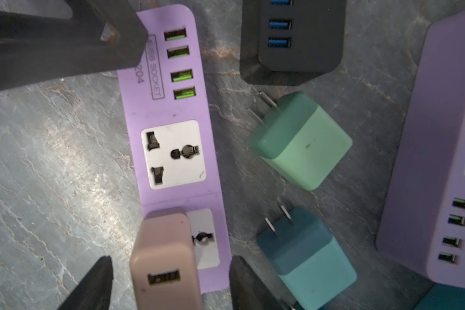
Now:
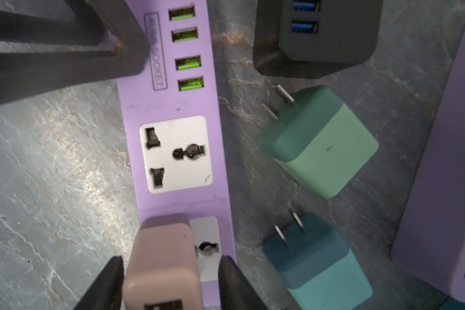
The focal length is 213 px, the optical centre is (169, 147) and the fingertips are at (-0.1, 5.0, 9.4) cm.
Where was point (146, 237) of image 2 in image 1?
[148, 225]
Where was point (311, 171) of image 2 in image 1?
[294, 166]
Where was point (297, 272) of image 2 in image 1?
[286, 259]
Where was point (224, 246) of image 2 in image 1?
[218, 236]
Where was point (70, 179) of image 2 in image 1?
[79, 182]
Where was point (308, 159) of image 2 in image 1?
[290, 156]
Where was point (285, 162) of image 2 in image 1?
[270, 159]
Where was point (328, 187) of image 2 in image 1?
[310, 180]
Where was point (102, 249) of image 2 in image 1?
[108, 246]
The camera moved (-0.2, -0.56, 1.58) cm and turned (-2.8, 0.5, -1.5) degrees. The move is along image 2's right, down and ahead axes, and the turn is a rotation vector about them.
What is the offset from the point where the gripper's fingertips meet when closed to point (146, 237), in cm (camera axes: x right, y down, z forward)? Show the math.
In image 1: (148, 225)
Lens distortion: small
With the camera's turn undone = (148, 225) rotated by (2.8, -0.5, 1.5) degrees = (145, 213)
Shift in y = 213 - 237 = -24 px
Pixels from centre = 213 - 147 = 66 px
Depth = (focal length × move down - pixels from centre × move ahead) / shift = (213 × (-0.56) - 66 × 1.58) / (-24) = (-119.28 - 104.28) / (-24) = -223.56 / (-24) = 9.3 cm
Right of the camera ≈ -1.0 cm
Down from the camera ≈ 3.6 cm
From the fingertips = (right, down, depth) - fingertips = (-1.0, 3.6, 9.3) - (-0.1, 5.0, 9.4) = (-0.9, -1.4, -0.1) cm
Would the fingertips close on that exact spot? maybe
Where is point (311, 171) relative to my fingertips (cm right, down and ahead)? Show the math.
In image 1: (294, 166)
Lens distortion: small
With the camera's turn undone = (294, 166) rotated by (2.8, -0.5, 1.5) degrees = (291, 159)
Shift in x = 291 - 311 = -20 px
Pixels from centre = 291 - 169 = 122 px
Depth = (focal length × move right - pixels from centre × move ahead) / shift = (213 × (-0.2) - 122 × 1.58) / (-20) = (-42.6 - 192.76) / (-20) = -235.36 / (-20) = 11.8 cm
Right of the camera = (x - centre x) × depth / focal length = (311 - 169) × 11.8 / 213 = 7.9 cm
Down from the camera = (y - centre y) × depth / focal length = (171 - 147) × 11.8 / 213 = 1.3 cm
From the fingertips = (right, down, depth) - fingertips = (7.9, 1.3, 11.8) - (-0.1, 5.0, 9.4) = (8.0, -3.7, 2.4) cm
Would the fingertips close on that exact spot? no
